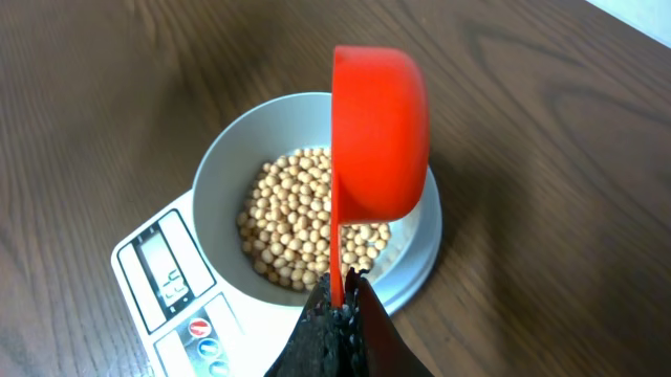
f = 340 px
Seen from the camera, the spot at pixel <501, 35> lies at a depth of 31.2 centimeters.
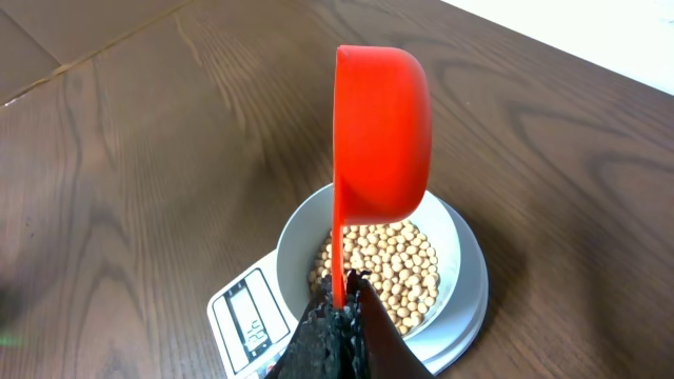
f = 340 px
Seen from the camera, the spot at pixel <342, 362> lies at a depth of 6.2 centimeters.
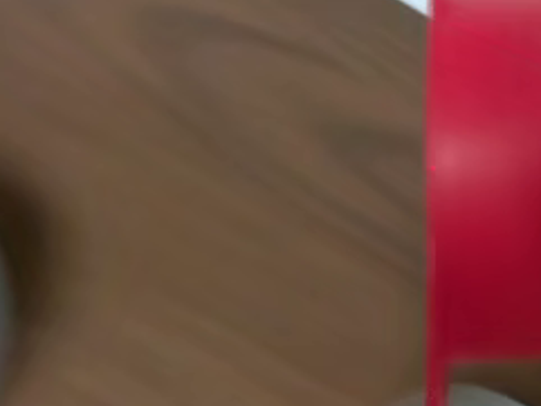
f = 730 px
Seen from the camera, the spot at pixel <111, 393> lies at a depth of 30.7 centimeters.
